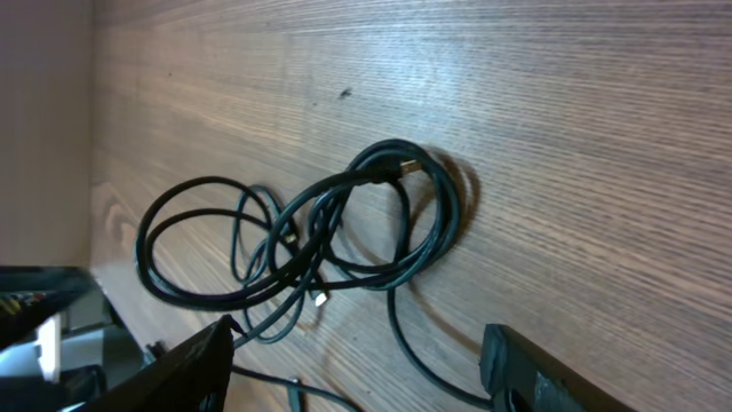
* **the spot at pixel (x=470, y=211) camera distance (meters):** 0.219
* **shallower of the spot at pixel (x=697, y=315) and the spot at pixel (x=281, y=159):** spot at pixel (x=697, y=315)
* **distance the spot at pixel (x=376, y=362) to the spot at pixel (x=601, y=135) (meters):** 0.206
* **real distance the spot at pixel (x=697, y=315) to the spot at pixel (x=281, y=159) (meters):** 0.293
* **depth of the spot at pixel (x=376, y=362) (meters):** 0.274
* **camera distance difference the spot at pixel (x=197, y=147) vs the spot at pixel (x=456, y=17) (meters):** 0.226
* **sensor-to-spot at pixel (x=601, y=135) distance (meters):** 0.174
